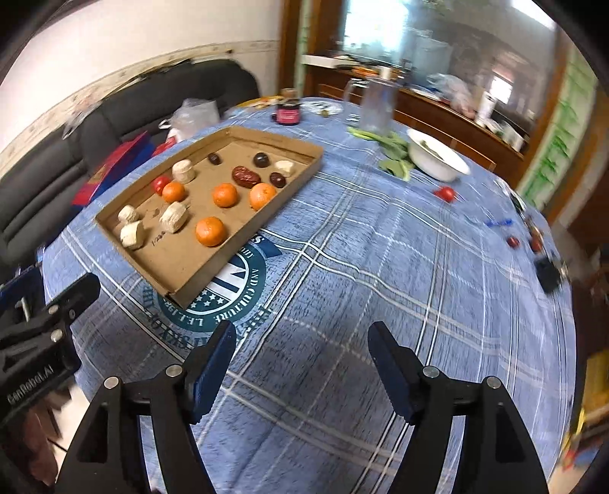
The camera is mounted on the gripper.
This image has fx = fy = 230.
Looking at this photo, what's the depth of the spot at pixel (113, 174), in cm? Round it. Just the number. 54
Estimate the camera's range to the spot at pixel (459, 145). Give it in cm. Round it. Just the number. 73
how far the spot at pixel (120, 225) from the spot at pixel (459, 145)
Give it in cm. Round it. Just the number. 113
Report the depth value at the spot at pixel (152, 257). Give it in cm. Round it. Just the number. 23
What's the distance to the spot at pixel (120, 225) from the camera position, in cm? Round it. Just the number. 26
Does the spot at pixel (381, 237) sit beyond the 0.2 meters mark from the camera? Yes.
